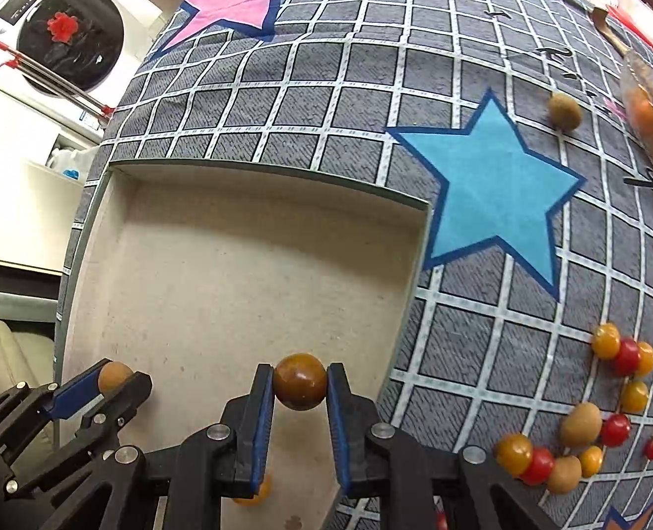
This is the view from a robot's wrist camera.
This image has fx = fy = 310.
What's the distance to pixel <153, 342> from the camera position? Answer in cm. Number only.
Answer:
16.6
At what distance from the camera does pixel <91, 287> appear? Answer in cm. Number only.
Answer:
17.1
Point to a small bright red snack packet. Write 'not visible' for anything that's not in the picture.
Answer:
not visible
